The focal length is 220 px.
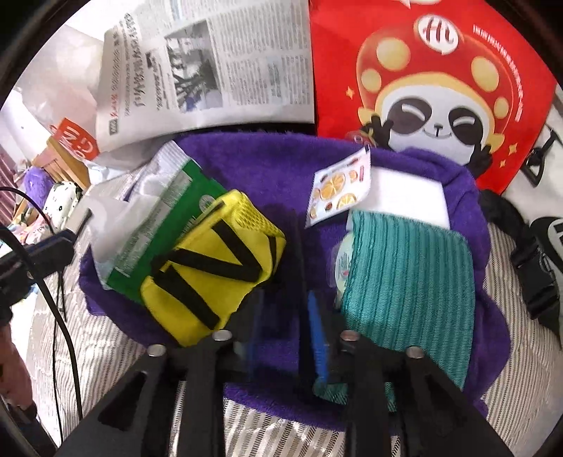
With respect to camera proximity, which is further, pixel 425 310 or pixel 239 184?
pixel 239 184

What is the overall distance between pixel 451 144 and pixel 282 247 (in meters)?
0.178

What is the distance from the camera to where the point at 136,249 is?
0.139 m

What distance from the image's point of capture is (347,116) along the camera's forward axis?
0.555ft

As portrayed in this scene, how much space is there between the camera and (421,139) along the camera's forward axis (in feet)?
0.495

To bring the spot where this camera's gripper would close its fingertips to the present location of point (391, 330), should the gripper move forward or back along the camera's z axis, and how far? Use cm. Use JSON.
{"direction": "back", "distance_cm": 3.6}

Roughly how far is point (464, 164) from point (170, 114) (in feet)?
1.055

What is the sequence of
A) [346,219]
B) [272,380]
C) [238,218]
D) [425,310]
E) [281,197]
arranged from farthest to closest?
[281,197] → [346,219] → [238,218] → [272,380] → [425,310]

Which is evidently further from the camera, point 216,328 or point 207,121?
point 207,121

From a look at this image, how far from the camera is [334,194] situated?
0.524 feet

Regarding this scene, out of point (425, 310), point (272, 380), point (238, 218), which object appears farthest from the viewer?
point (238, 218)

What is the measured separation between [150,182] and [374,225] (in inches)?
7.50

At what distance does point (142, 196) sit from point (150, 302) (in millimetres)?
94

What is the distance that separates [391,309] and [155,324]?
0.501 feet

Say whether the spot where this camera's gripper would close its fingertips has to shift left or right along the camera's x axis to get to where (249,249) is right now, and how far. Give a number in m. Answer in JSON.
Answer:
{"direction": "left", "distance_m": 0.026}

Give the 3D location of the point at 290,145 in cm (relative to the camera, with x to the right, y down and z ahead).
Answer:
(0.5, -8.9, 19.3)

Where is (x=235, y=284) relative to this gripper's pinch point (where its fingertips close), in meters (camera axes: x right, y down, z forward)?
(-0.034, -0.006, 0.008)

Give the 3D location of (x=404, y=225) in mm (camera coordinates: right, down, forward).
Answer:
(73, -8, 119)

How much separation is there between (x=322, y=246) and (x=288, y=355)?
8.4cm

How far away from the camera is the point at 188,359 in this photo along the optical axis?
64mm

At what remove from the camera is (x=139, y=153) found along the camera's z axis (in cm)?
25.7

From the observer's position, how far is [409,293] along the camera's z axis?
0.326 ft

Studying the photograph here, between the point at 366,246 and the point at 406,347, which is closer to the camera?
the point at 406,347

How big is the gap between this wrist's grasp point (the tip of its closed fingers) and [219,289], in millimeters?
45

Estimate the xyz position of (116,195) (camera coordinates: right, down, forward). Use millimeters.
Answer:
(-261, -67, 255)

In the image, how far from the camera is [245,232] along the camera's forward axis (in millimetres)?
143

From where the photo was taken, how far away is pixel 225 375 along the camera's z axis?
0.201 feet
